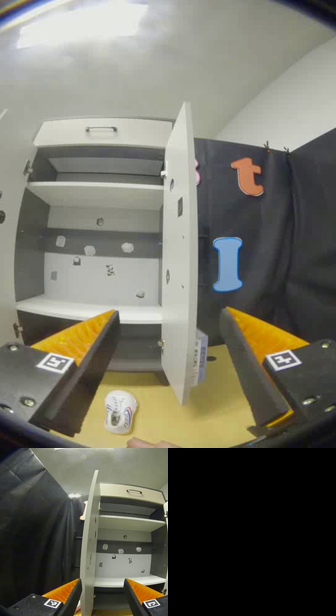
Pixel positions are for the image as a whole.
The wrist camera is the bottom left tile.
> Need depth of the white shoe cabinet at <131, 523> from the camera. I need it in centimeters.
~59.9cm
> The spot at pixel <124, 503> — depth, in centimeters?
~62.4cm
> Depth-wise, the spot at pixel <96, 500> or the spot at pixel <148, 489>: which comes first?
The spot at pixel <96, 500>
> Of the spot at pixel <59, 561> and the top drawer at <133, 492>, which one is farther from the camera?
The spot at pixel <59, 561>
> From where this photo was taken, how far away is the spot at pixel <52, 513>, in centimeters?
~95.4cm
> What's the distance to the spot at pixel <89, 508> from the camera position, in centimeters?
~26.7cm
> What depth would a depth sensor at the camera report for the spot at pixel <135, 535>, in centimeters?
~72.7cm
